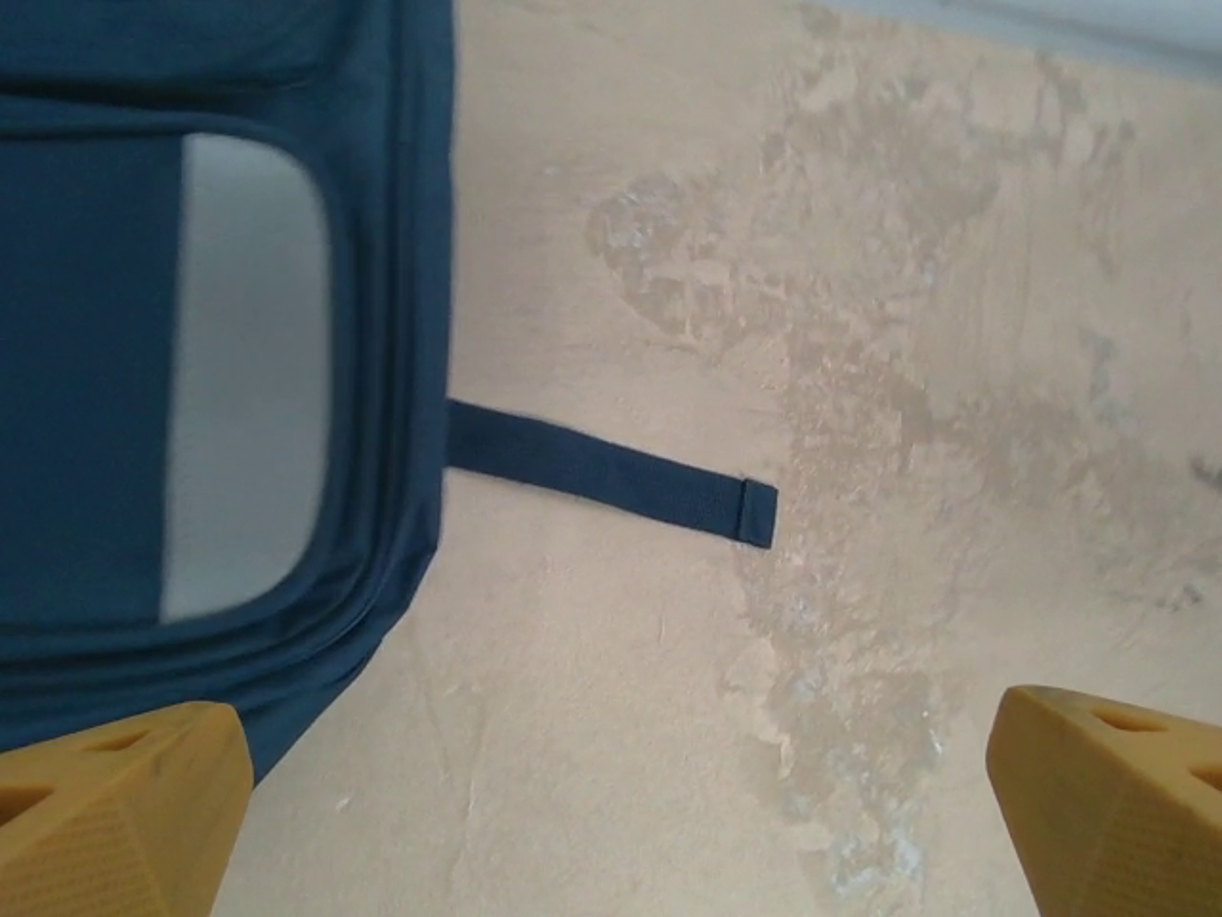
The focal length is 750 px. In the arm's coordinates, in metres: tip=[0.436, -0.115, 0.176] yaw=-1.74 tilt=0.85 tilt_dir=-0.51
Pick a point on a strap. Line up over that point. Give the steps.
Strap: pixel (611, 478)
Spot straight below the gripper: (432, 712)
Offset right in the picture ≈ 0.058 m
Offset up in the picture ≈ 0.082 m
Picture right, in the arm's axes = (cos(yaw), sin(yaw)) = (cos(-1.74), sin(-1.74)) = (-0.168, -0.986)
Picture up, in the arm's axes = (-sin(yaw), cos(yaw)) = (0.986, -0.168)
Move = offset right · picture right + offset up · picture up = 0.058 · (-0.168, -0.986) + 0.082 · (0.986, -0.168) = (0.071, -0.071) m
Target = tip + move = (0.436, -0.115) + (0.071, -0.071) = (0.507, -0.186) m
Distance to move = √(0.071² + (-0.071)²) = 0.100 m
Lined up before the move (within 0.02 m)? 0.100 ≥ 0.02, so no
